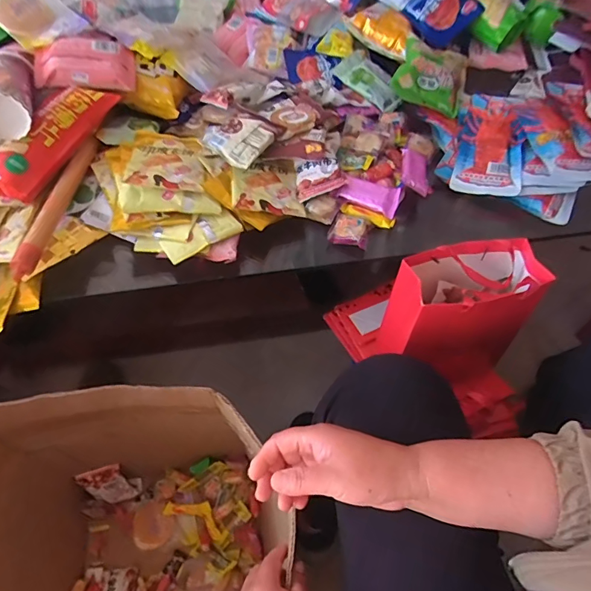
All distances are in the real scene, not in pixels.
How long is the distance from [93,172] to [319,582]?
0.769 m

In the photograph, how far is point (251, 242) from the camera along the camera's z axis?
648mm

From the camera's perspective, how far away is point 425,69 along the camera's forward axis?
0.726 metres

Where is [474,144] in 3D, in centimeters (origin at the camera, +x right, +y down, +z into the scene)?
(27.9, -23.5, 68.9)

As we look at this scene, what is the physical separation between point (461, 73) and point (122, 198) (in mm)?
609

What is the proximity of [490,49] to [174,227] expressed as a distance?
2.111 feet

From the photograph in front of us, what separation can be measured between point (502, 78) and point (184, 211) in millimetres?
638

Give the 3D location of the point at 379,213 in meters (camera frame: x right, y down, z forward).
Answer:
(0.120, -0.117, 0.631)

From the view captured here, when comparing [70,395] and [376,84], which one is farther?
[376,84]

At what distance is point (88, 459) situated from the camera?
2.612 ft

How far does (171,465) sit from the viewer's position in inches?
35.02

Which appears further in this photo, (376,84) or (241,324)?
(241,324)

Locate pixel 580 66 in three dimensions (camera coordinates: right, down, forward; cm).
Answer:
(47.3, -38.0, 73.5)

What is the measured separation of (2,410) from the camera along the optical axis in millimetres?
556

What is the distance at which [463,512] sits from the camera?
0.373m

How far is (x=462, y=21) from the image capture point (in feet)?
2.396

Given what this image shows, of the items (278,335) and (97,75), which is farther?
(278,335)

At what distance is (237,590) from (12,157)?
760 millimetres

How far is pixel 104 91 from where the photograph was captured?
25.85 inches

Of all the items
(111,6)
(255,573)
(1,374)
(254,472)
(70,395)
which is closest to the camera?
(254,472)

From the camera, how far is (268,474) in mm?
408

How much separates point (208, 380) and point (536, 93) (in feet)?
2.882

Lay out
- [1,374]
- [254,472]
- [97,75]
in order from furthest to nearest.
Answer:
[1,374] > [97,75] > [254,472]
